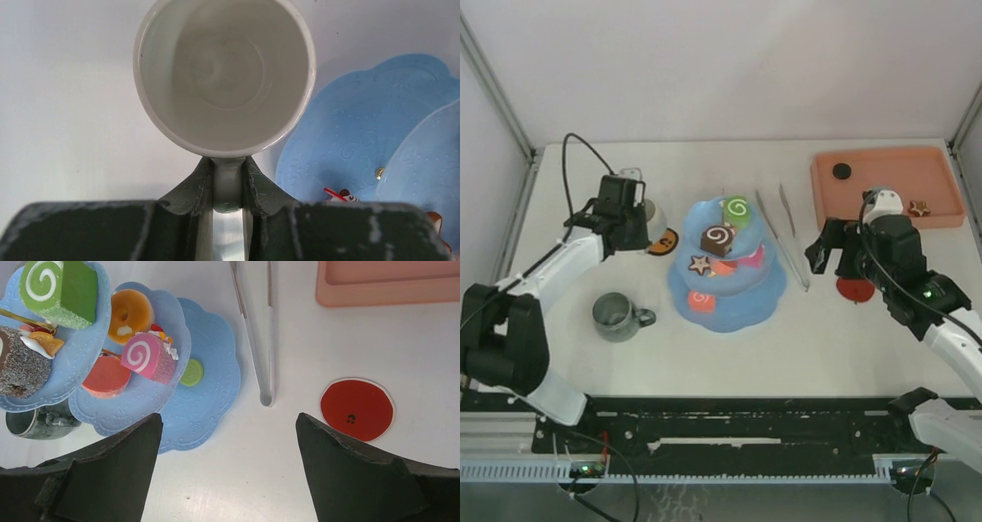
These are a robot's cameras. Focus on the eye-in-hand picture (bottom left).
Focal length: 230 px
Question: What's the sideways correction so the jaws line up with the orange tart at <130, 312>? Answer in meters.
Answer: Estimate: 0.12 m left.

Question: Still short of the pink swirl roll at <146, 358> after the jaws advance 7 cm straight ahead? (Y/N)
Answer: Y

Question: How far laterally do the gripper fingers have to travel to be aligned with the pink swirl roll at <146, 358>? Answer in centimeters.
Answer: About 9 cm left.

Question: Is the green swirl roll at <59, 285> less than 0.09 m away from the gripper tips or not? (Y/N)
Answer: N

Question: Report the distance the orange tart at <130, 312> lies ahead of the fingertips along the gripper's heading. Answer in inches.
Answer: Something like 7 in.

